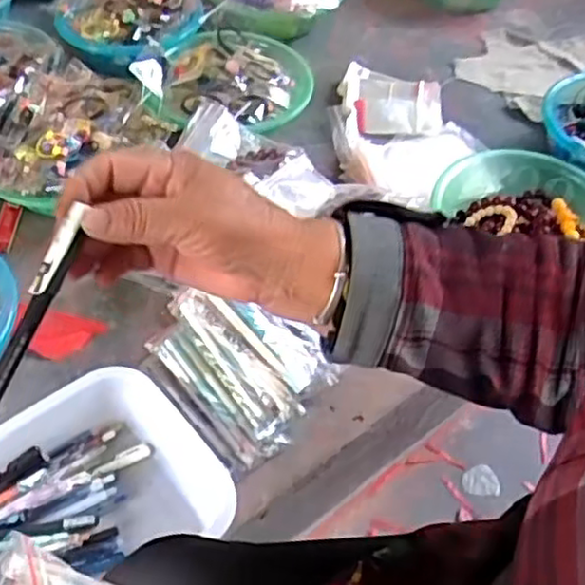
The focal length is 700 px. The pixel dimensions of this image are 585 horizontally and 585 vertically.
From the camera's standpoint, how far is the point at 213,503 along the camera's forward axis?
64.8cm

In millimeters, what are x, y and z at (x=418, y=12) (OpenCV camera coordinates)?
(225, -501, 1266)

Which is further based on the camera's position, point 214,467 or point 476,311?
point 214,467

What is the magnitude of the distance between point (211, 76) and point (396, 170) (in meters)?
0.30

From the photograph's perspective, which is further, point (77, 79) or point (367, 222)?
point (77, 79)

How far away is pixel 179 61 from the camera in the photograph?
3.372ft

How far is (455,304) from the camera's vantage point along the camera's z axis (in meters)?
0.39

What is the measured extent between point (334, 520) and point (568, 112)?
672 mm

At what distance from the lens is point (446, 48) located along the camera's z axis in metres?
1.25

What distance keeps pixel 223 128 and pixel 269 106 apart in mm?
115

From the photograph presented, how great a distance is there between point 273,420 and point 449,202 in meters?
0.45

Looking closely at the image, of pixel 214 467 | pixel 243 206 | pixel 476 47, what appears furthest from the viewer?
pixel 476 47

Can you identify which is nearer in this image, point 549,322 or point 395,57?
point 549,322

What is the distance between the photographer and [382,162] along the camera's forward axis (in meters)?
1.02

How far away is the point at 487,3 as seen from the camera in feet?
4.15

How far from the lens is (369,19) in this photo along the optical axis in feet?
4.07

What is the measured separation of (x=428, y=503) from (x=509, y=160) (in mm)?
462

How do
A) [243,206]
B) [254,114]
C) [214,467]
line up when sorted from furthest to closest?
[254,114]
[214,467]
[243,206]

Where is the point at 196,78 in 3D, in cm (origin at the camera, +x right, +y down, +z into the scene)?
(-13.7, -30.3, 99.4)

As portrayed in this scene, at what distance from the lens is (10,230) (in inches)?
35.73

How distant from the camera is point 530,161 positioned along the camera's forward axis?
947 millimetres

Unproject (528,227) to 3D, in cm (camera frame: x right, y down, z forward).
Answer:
(29.7, -8.2, 89.4)

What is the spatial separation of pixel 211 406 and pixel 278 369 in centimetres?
8.2
